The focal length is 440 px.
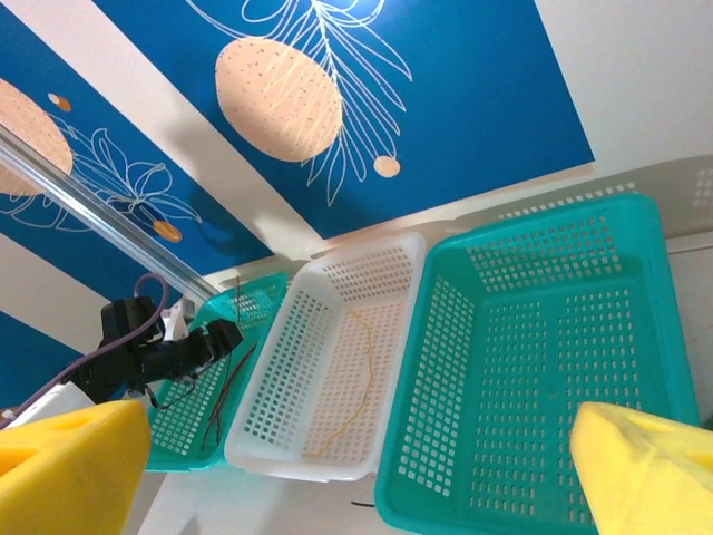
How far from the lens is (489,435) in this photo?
491 mm

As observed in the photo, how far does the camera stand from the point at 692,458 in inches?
2.70

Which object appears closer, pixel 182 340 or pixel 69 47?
pixel 69 47

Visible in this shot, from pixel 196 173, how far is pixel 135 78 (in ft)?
0.527

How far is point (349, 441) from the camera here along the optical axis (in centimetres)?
59.9

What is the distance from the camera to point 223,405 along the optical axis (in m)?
0.836

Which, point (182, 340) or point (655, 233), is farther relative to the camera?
point (182, 340)

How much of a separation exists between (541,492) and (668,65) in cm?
41.4

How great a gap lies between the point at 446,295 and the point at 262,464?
12.34 inches

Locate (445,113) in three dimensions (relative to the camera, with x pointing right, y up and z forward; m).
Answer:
(0.101, 0.172, 0.488)

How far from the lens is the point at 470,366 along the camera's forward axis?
0.553 meters

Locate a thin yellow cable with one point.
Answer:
(370, 380)

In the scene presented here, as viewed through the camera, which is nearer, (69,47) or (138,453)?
(138,453)

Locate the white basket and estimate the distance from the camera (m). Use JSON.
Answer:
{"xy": [280, 447], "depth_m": 0.635}

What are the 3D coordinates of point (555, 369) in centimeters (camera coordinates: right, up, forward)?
(22.7, -11.5, 49.2)

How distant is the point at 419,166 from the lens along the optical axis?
557mm

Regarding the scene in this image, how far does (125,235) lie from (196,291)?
0.191m

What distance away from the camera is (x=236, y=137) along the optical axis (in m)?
0.609

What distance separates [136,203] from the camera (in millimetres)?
812
